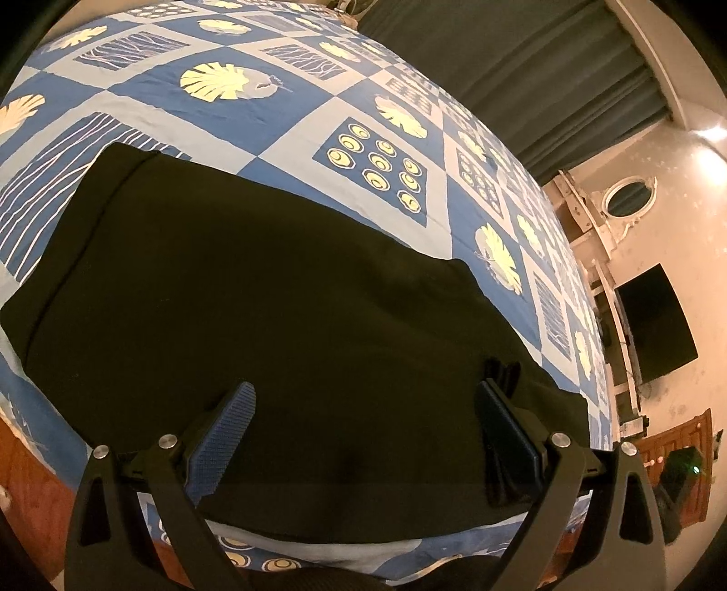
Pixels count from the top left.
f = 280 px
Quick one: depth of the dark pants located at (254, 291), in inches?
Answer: That's 5.6 inches.
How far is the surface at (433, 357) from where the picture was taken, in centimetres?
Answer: 19.8 centimetres.
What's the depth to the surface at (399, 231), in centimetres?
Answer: Depth: 27.6 centimetres.
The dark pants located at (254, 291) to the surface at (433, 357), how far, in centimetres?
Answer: Roughly 13.2 centimetres in a straight line.
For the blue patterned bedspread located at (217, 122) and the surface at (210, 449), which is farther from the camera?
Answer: The blue patterned bedspread located at (217, 122) is farther.
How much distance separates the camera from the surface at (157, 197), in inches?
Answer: Roughly 4.7 inches.
